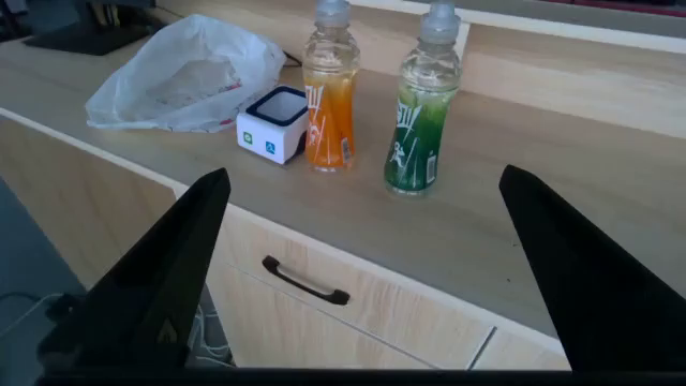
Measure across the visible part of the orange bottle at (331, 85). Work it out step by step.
Actual span ~ 6.0 cm
Endpoints: (304, 85), (354, 85)
Apparent span = 354 - 304 = 50 px
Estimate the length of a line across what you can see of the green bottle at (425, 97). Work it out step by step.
Actual span ~ 5.7 cm
Endpoints: (399, 93), (450, 101)
Apparent span = sqrt((450 - 399)**2 + (101 - 93)**2) = 52 px
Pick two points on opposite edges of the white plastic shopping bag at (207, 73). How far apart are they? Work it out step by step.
Actual span ~ 30.1 cm
Endpoints: (117, 70), (279, 76)
Apparent span = sqrt((279 - 117)**2 + (76 - 70)**2) = 162 px
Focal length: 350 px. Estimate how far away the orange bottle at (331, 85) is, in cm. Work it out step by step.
Distance = focal length * actual span / apparent span = 350 * 6.0 / 50 = 42.0 cm
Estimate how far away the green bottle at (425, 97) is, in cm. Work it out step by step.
Distance = focal length * actual span / apparent span = 350 * 5.7 / 52 = 38.4 cm
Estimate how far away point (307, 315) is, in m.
0.549
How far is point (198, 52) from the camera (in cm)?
76.8
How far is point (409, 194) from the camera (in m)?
0.477
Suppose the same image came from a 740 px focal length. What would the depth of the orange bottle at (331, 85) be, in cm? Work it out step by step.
Distance = focal length * actual span / apparent span = 740 * 6.0 / 50 = 88.8 cm
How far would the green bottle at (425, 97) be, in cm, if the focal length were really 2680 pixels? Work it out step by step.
Distance = focal length * actual span / apparent span = 2680 * 5.7 / 52 = 293.8 cm
